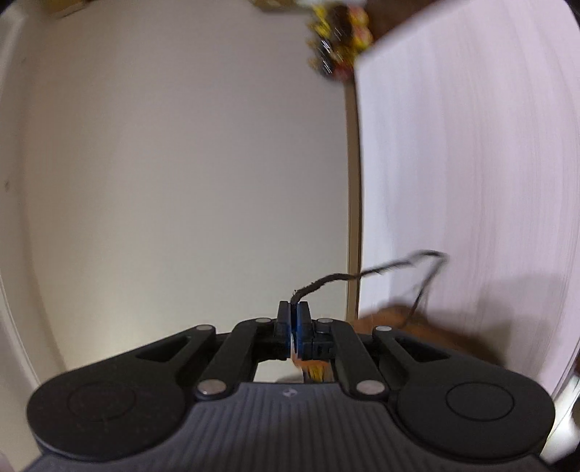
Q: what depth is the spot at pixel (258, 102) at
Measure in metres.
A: Approx. 1.375 m
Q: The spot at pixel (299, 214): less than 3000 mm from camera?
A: Yes
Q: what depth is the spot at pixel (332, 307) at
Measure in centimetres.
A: Approx. 179.4 cm
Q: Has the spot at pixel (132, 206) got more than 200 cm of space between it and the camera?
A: No
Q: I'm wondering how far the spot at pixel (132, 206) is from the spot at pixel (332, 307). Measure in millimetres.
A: Approx. 1430 mm
